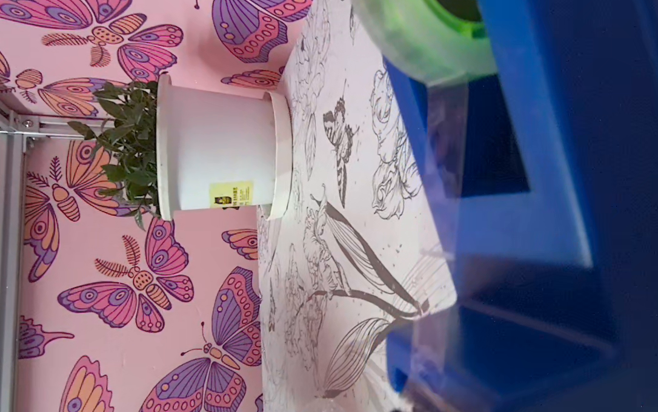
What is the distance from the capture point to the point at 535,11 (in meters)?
0.057

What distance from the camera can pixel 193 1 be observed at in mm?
492

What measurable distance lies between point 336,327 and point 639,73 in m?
0.327

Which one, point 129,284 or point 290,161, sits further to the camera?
point 129,284

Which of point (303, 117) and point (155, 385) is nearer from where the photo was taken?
point (303, 117)

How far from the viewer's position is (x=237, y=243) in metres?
0.898

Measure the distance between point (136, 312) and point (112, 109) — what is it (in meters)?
0.488

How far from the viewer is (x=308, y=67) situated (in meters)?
0.447

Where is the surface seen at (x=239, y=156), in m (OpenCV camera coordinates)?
(-0.101, -0.056, 0.521)

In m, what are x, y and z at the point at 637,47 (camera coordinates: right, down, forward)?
(0.051, -0.025, 0.059)

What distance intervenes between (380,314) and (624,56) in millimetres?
230

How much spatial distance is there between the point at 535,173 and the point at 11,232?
0.913 metres

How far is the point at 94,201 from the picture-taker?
847 millimetres

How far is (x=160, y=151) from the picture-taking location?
0.485 meters

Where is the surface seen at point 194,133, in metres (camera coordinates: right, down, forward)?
(-0.146, -0.077, 0.504)

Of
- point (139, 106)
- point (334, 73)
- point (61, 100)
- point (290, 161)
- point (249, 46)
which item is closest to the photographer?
point (334, 73)

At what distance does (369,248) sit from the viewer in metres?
0.286

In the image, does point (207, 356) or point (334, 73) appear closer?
point (334, 73)

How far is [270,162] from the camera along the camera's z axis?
1.754 feet

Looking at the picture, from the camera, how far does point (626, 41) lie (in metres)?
0.059

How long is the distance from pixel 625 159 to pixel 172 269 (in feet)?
2.883

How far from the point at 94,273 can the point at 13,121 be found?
271 mm

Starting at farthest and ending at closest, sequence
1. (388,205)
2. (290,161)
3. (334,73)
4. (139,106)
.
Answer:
1. (290,161)
2. (139,106)
3. (334,73)
4. (388,205)
